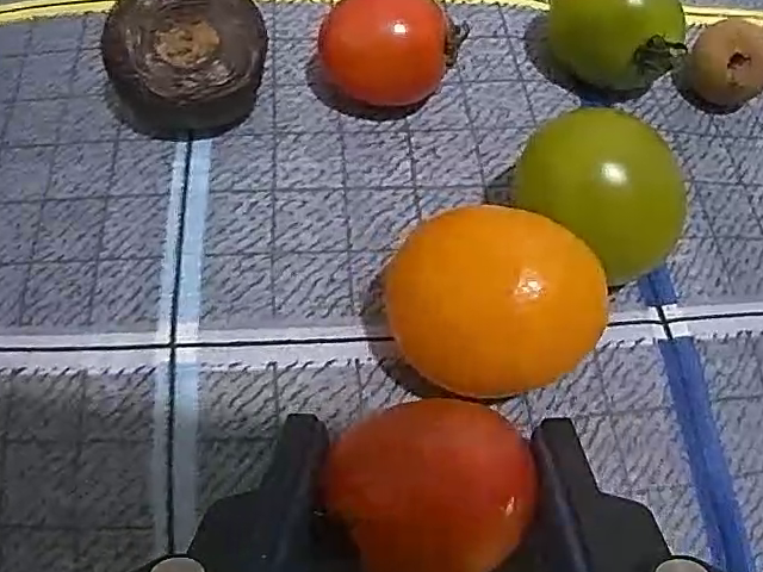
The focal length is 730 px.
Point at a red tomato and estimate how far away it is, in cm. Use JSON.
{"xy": [427, 499], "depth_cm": 9.9}
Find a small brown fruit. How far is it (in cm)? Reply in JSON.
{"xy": [729, 62], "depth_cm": 18.4}
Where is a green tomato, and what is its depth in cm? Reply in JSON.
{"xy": [599, 193], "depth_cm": 13.5}
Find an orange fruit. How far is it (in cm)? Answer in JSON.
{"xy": [498, 299], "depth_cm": 11.9}
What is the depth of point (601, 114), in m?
0.143
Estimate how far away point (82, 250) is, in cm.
14.8
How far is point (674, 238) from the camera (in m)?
0.144
